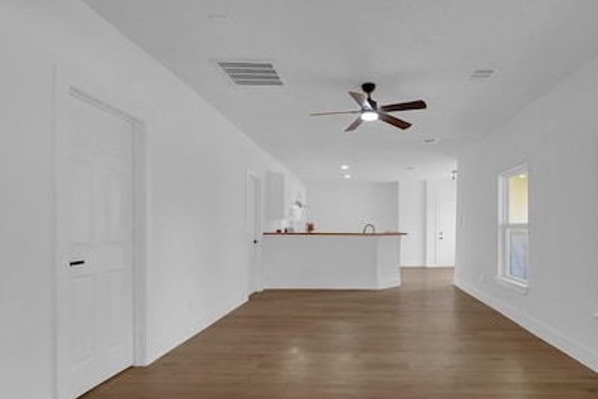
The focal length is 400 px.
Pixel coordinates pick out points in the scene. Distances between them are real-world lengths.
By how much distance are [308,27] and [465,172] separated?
4933 millimetres

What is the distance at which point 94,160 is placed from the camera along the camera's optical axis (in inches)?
124

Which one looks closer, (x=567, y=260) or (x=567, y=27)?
(x=567, y=27)

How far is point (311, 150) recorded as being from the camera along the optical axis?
281 inches

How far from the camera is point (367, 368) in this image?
311 cm

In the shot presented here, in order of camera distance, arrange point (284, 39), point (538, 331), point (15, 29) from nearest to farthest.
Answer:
point (15, 29) → point (284, 39) → point (538, 331)

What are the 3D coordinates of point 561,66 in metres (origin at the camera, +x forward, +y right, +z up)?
(3.13, 2.24, 1.13)

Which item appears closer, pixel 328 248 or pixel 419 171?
pixel 328 248

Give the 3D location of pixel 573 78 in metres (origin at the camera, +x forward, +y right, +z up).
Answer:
(3.23, 2.43, 1.08)

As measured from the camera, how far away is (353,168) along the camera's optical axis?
8.99 metres

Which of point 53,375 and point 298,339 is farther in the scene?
point 298,339

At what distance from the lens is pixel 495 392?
2465mm

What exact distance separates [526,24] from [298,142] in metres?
4.25

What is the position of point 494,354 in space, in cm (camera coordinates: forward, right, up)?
(323, 177, -141)

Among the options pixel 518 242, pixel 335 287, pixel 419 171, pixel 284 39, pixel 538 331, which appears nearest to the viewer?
pixel 284 39

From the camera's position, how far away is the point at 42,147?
253 cm

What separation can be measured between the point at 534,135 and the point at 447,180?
22.0 ft

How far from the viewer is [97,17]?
3005 millimetres

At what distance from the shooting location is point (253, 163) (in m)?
6.66

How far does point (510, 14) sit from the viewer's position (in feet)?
8.12

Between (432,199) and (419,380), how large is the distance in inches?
336

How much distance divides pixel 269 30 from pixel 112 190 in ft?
5.48

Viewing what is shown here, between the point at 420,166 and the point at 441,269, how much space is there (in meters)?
3.33
